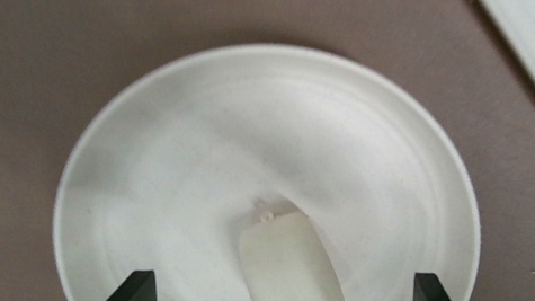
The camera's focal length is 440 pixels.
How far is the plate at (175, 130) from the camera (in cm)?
20.0
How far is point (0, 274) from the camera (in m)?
0.232
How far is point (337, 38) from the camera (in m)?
0.202
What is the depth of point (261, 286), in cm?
19.6
